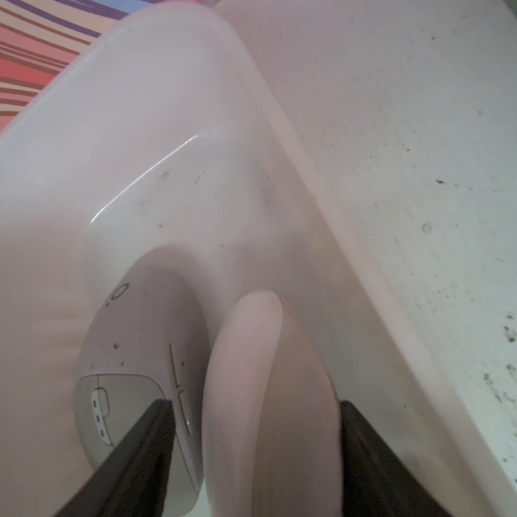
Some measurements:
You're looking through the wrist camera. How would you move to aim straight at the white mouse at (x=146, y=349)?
4.1 cm left and 0.5 cm up, then it's aligned.
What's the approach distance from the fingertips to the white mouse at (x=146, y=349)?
Still 2.4 cm.
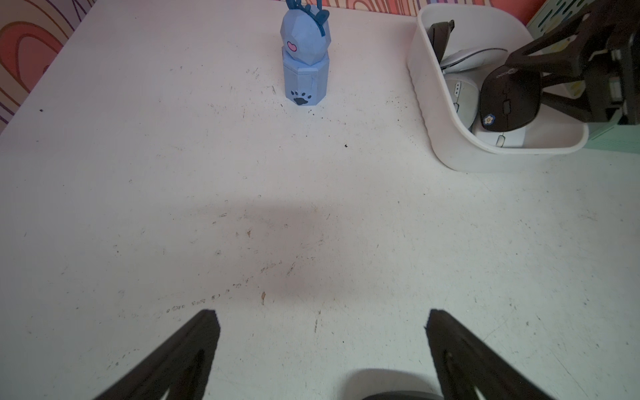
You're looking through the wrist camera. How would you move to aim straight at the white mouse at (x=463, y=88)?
19.0 cm right and 7.5 cm up, then it's aligned.
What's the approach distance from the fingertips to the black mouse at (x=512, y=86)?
Still 24.0 cm.
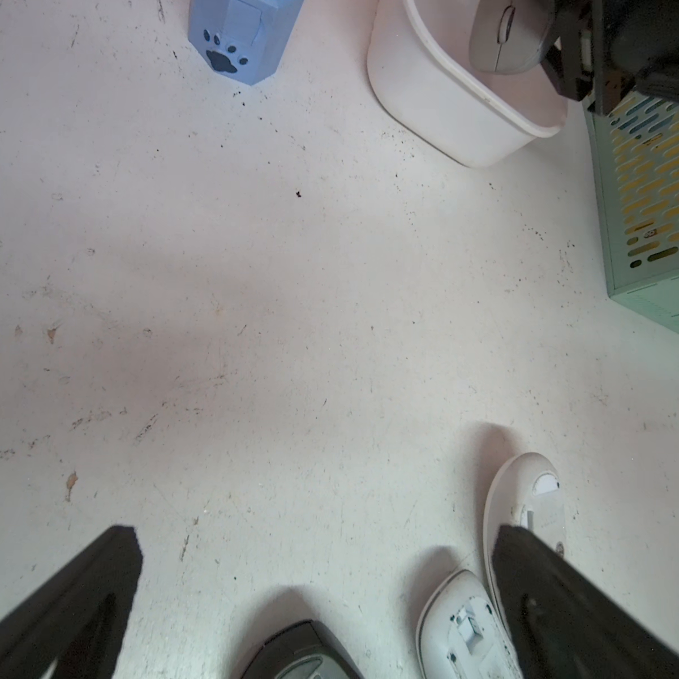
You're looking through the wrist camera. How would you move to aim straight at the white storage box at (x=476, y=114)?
11.8 cm right and 9.7 cm up, then it's aligned.
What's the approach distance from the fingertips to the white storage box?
Still 25.1 cm.
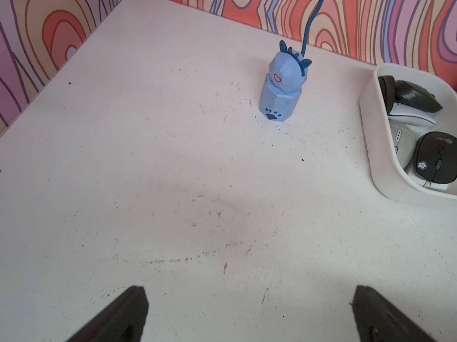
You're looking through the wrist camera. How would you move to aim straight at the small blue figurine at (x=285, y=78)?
5.3 cm right and 6.1 cm up, then it's aligned.
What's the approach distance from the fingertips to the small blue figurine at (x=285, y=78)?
Still 27.9 cm.
